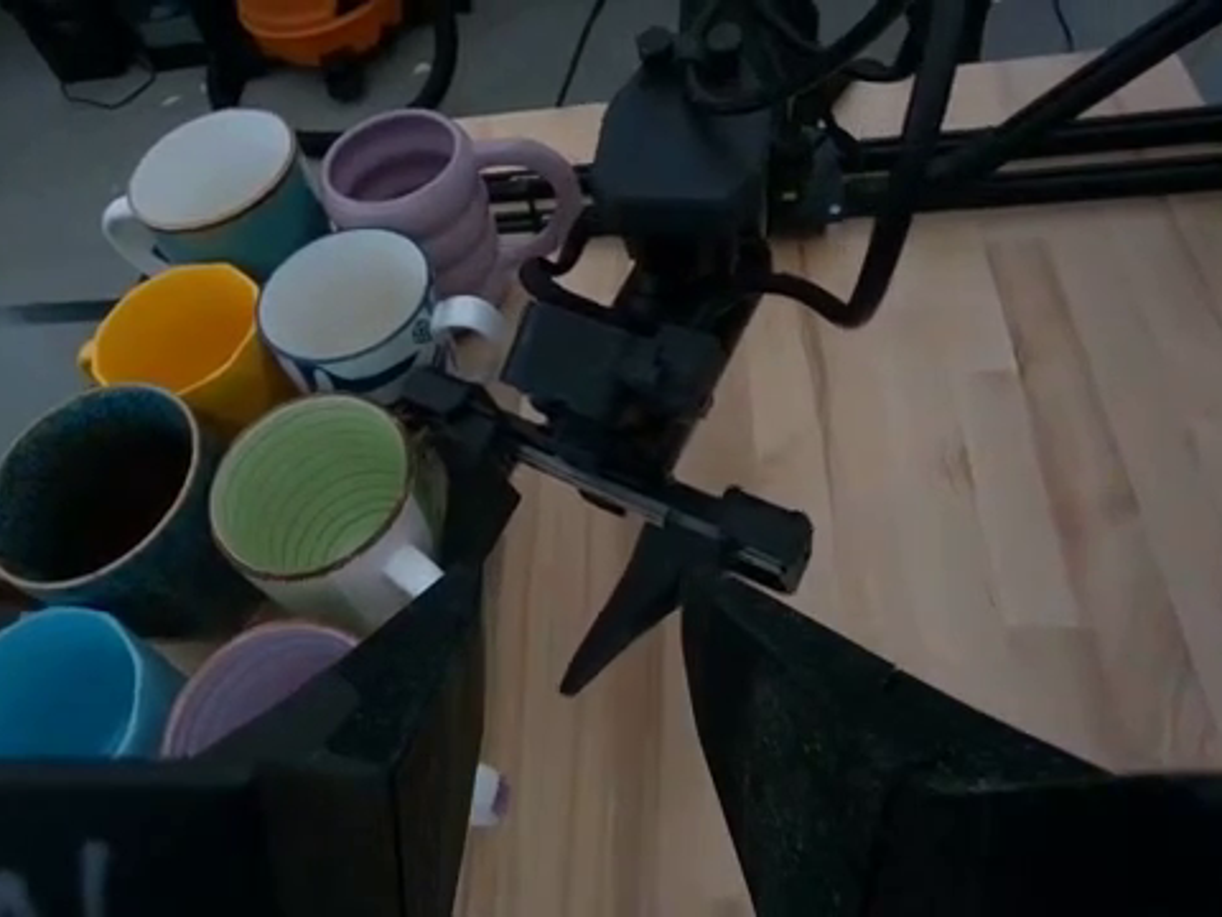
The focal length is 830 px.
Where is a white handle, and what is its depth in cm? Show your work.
Pixel: (462, 314)
Opposite edges: (434, 313), (503, 320)
Size in pixels = √((503 − 434)² + (320 − 313)²) = 69 px
Physical size ≈ 3.2 cm
Depth = focal length × physical size ÷ size in pixels = 830 × 3.2 ÷ 69 = 38.5 cm
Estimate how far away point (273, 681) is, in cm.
30.8
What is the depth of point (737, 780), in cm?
8.7
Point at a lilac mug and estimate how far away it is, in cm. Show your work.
Pixel: (406, 161)
Opposite edges: (353, 128), (545, 253)
Size in pixels = √((545 − 353)² + (253 − 128)²) = 229 px
Physical size ≈ 12.7 cm
Depth = focal length × physical size ÷ size in pixels = 830 × 12.7 ÷ 229 = 46.0 cm
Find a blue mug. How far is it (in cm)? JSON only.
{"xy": [220, 205], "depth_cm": 40.7}
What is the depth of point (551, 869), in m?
0.468
